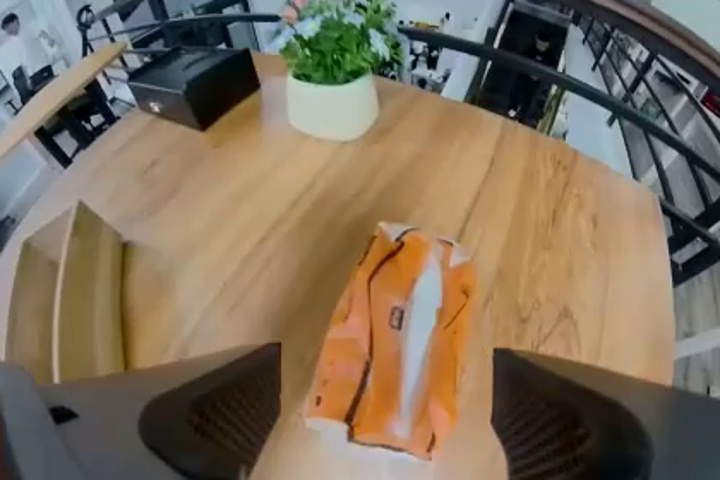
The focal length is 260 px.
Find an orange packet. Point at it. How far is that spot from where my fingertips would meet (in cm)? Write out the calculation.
Where the fingertips would meet: pixel (368, 349), depth ≈ 10.7 cm
Orange packet: pixel (396, 336), depth ≈ 14.1 cm
Ahead = object depth − fingertip depth = 14.1 − 10.7 = 3.4 cm
Right of the fingertips ≈ 1.4 cm
Down from the fingertips ≈ 1.0 cm
Total distance = √(ahead² + right² + down²) = √(3.4² + 1.4² + 1.0²) = 3.8 cm
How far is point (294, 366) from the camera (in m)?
0.197
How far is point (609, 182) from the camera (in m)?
0.331
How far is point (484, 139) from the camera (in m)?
0.360
